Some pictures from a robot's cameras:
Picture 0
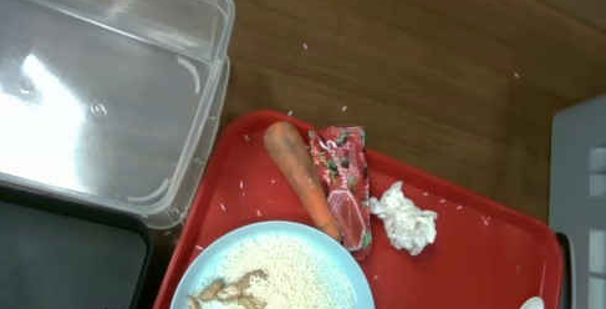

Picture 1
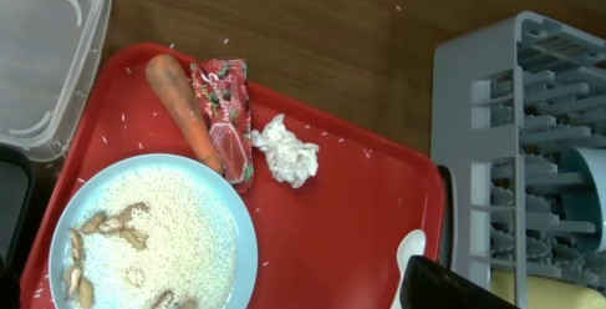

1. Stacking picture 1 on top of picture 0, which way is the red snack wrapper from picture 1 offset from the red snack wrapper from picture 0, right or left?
left
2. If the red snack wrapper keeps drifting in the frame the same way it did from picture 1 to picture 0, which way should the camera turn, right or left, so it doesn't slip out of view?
right
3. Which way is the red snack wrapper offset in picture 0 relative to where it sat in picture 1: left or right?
right
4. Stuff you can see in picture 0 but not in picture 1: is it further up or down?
up
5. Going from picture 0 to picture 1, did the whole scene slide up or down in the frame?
up
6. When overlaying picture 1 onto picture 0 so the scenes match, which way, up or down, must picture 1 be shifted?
down
